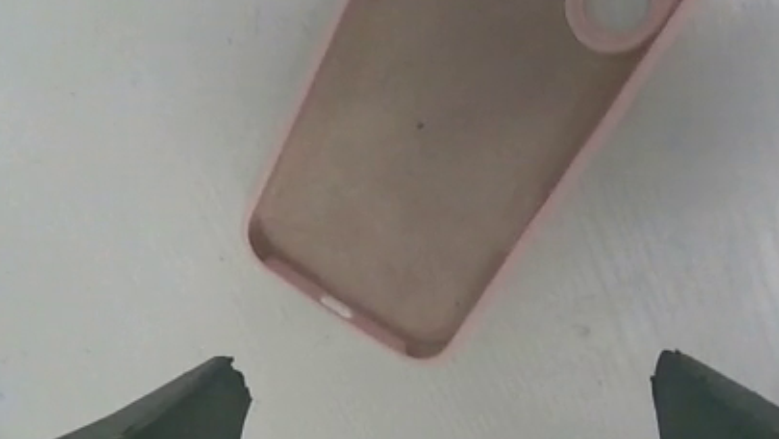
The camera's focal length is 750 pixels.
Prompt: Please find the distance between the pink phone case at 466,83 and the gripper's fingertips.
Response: 8.7cm

